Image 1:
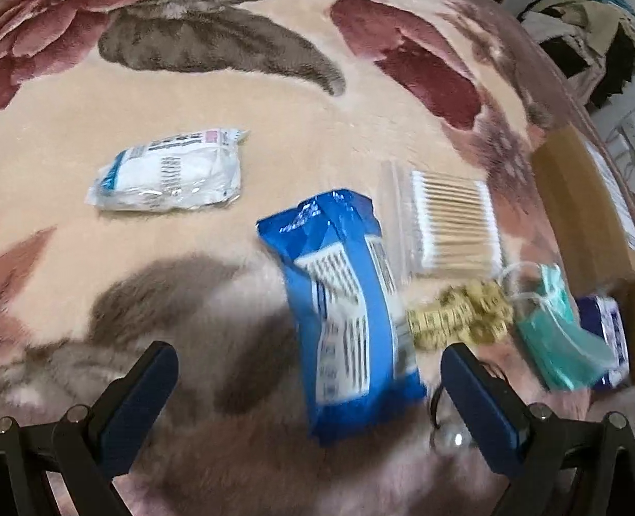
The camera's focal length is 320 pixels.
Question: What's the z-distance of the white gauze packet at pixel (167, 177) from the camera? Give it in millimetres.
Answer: 156

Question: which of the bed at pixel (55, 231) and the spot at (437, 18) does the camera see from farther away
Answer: spot at (437, 18)

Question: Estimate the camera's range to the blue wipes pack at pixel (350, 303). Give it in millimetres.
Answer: 136

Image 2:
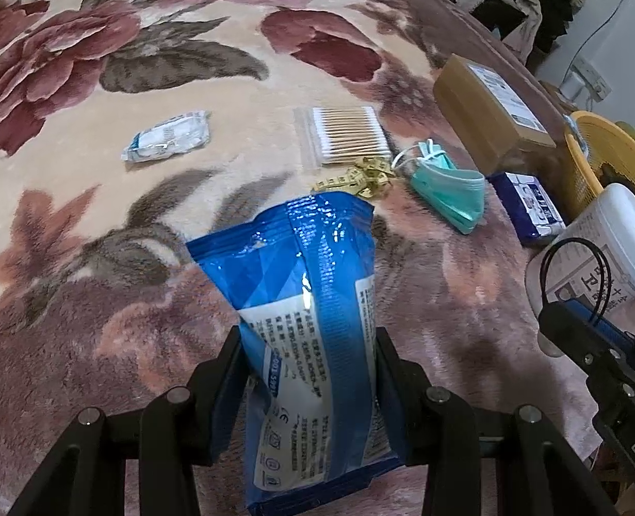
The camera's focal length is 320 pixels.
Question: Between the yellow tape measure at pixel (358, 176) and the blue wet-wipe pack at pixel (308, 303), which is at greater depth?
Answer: yellow tape measure

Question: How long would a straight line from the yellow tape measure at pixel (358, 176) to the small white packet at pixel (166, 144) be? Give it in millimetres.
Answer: 186

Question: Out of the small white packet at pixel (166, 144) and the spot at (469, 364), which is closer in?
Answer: spot at (469, 364)

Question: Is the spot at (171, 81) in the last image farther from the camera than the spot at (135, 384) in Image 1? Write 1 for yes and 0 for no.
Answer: 1

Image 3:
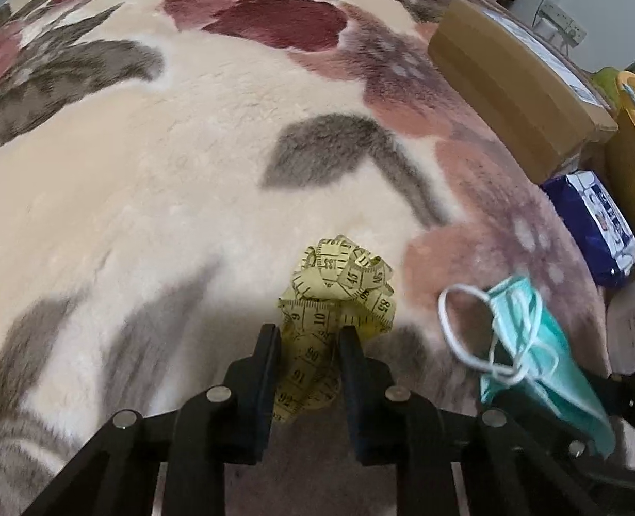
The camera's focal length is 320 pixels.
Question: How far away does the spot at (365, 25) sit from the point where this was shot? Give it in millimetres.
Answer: 245

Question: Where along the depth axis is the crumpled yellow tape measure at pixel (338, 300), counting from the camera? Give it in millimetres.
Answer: 119

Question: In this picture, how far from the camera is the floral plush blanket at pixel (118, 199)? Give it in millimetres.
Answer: 142

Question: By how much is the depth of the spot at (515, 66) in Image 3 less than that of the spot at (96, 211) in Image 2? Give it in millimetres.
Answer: 71

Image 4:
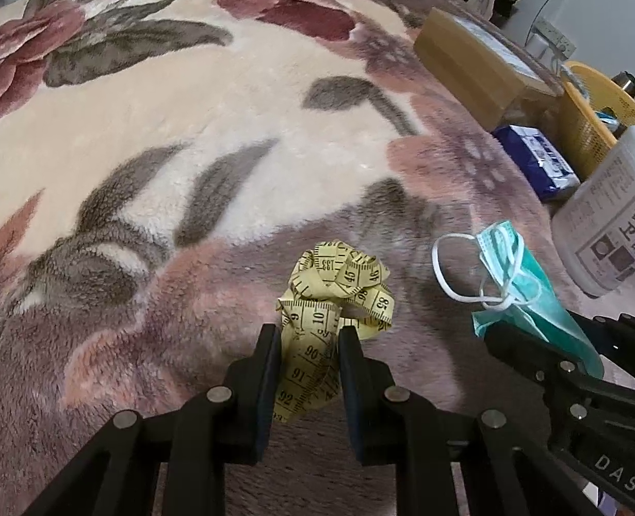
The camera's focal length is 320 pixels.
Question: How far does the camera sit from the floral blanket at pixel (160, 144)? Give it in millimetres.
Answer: 202

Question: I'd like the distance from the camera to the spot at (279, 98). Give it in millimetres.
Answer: 246

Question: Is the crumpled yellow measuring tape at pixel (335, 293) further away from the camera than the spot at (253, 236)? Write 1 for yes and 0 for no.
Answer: 0

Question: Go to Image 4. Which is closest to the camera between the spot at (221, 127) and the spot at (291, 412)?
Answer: spot at (291, 412)

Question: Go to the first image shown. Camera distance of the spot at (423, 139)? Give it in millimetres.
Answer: 231

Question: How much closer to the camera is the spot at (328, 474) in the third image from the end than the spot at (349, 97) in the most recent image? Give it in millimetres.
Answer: 170

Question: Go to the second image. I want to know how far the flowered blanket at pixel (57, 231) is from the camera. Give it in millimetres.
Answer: 237

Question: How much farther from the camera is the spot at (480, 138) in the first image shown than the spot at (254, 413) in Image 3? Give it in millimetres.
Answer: 191

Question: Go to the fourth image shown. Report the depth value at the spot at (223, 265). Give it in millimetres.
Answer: 184

